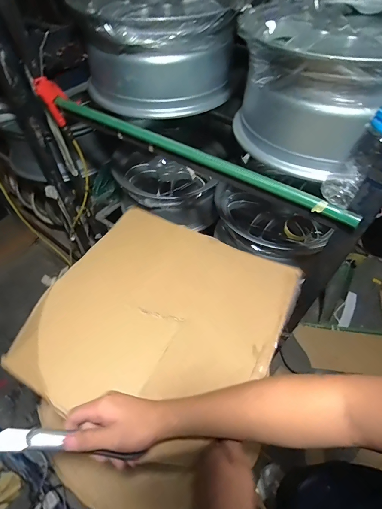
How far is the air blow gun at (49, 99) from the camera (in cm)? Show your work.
Endpoints: (35, 78), (66, 125)
Physical span ≈ 15.8 cm
Span in the image = √((66 - 35)² + (125 - 78)²) = 56 px
Focal length ≈ 280 px
Distance from the camera = focal length · physical span / span in the image = 280 · 15.8 / 56 = 79.0 cm
